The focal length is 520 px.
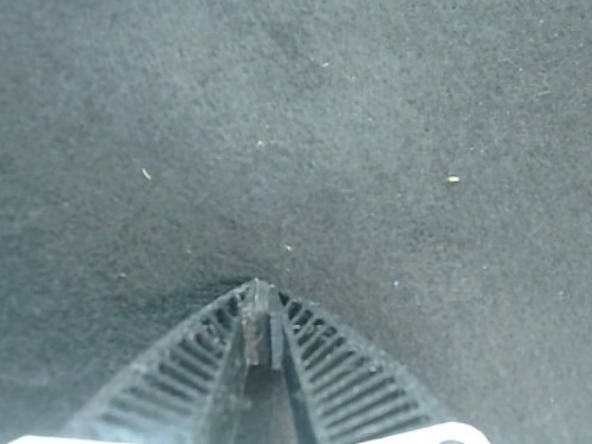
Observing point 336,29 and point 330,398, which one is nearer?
point 330,398

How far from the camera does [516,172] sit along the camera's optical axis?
0.14 metres

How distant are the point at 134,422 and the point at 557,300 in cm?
10.6

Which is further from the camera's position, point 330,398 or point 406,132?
point 406,132

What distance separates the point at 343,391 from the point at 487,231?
0.214 ft

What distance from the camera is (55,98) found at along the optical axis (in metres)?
0.12

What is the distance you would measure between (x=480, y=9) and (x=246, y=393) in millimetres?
113

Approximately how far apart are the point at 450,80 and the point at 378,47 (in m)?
0.02

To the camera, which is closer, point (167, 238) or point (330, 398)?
point (330, 398)

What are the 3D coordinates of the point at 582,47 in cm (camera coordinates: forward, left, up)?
(13.9, -7.7, 4.7)

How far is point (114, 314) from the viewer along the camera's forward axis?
0.386ft

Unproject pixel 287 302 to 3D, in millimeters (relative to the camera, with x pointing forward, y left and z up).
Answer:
(114, 2, -18)

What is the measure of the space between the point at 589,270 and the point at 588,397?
0.03 m

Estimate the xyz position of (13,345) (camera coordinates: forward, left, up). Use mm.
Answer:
(113, 61, -27)

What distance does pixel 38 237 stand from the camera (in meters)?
0.12

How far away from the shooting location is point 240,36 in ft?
0.42

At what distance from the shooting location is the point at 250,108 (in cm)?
12.6

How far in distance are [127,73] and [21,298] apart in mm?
56

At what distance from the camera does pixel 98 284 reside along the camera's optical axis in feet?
0.39

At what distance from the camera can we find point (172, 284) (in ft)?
0.39

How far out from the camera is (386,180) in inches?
5.11
